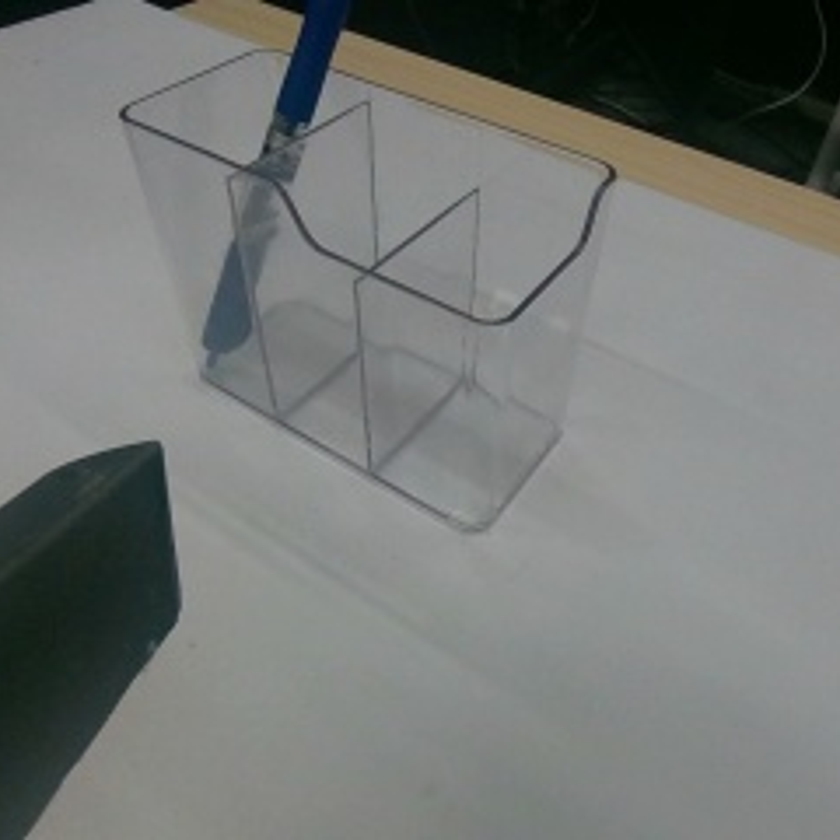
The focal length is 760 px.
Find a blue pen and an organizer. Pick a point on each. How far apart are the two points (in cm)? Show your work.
Blue pen: pixel (229, 323), depth ≈ 24.0 cm
Organizer: pixel (383, 222), depth ≈ 25.1 cm
Difference in the image plane ≈ 5.9 cm
Depth difference = 25.1 − 24.0 = 1.1 cm
Total distance = √(difference in the image plane² + depth difference²) = √(5.9² + 1.1²) = 6.0 cm
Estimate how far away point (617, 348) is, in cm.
30.6
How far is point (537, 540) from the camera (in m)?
0.241
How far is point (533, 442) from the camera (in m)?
0.243
